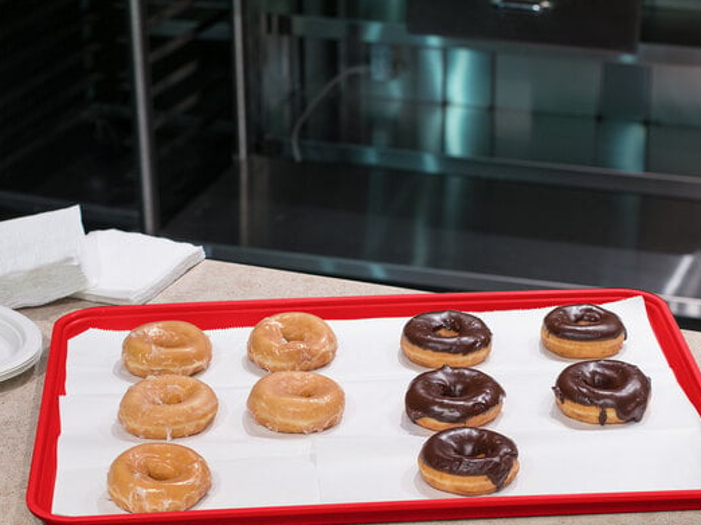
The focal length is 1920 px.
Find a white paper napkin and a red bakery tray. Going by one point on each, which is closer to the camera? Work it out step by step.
White paper napkin: at (132, 266), depth ≈ 210.1 cm
Red bakery tray: at (365, 509), depth ≈ 163.9 cm
Depths: 163.9 < 210.1
Closer to the camera: red bakery tray
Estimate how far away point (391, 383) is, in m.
1.853
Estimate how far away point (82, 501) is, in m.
1.660
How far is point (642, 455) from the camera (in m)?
1.715
